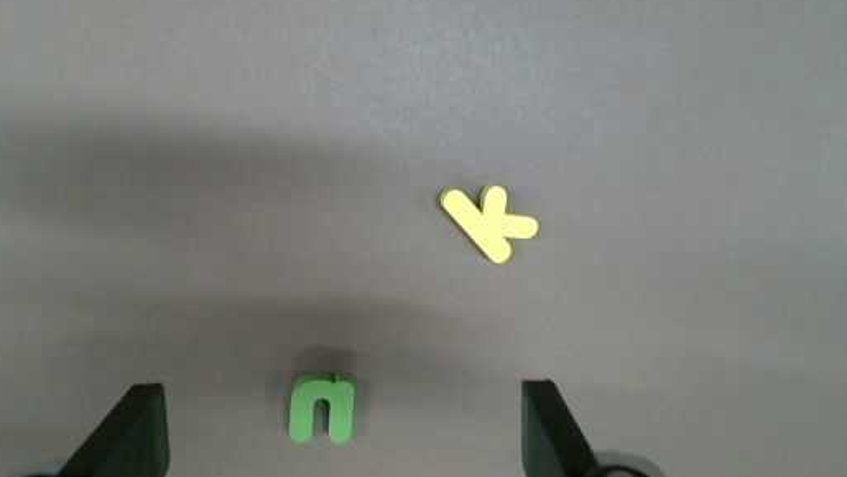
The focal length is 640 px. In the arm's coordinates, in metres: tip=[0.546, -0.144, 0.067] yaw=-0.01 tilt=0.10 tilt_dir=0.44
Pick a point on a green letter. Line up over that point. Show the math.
Green letter: pixel (334, 389)
Going straight down, the gripper lands at: (337, 309)
Error right in the image ≈ -0.002 m
Error up in the image ≈ -0.027 m
Image right, in the arm's axes = (cos(yaw), sin(yaw)) = (cos(-0.01), sin(-0.01)) = (1.000, -0.010)
Image up, in the arm's axes = (-sin(yaw), cos(yaw)) = (0.010, 1.000)
Move = error right × image right + error up × image up = -0.002 × (1.000, -0.010) + (-0.027) × (0.010, 1.000) = (-0.002, -0.027) m
Goal = tip + move = (0.546, -0.144) + (-0.002, -0.027) = (0.544, -0.171) m
Length of the move = √((-0.002)² + (-0.027)²) = 0.027 m
Lined up to begin with (within 0.02 m)? 0.027 ≥ 0.02, so no
